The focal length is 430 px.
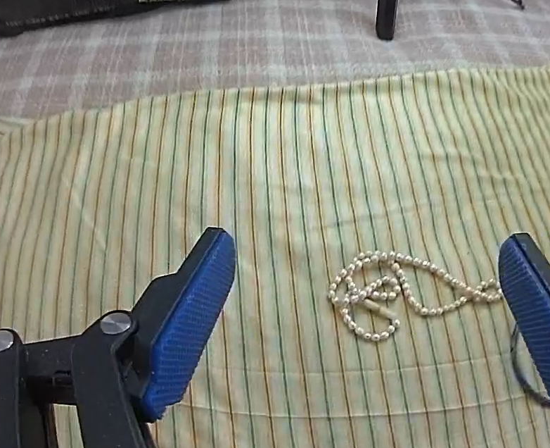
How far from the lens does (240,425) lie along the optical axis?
7.63 inches

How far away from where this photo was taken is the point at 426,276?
8.84 inches

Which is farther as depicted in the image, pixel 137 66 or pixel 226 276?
pixel 137 66

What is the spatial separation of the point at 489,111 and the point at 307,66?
0.448ft

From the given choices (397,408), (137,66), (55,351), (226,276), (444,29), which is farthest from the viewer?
(444,29)

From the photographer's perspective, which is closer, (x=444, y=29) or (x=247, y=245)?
(x=247, y=245)

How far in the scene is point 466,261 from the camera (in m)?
0.228

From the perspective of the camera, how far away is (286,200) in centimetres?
24.4

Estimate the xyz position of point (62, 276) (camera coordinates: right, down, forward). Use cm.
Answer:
(-11.8, 3.4, 22.0)

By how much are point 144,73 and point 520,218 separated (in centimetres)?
27.1

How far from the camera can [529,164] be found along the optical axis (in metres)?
0.255

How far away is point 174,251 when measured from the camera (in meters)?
0.230

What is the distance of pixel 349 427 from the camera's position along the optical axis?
0.193 meters

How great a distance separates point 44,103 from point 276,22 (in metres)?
0.189

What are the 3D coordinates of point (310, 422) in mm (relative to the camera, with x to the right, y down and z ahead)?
(12, 97, 195)

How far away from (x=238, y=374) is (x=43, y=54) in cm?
27.2

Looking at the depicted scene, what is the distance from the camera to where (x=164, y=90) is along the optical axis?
28.0 centimetres

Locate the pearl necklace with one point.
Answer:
(408, 294)
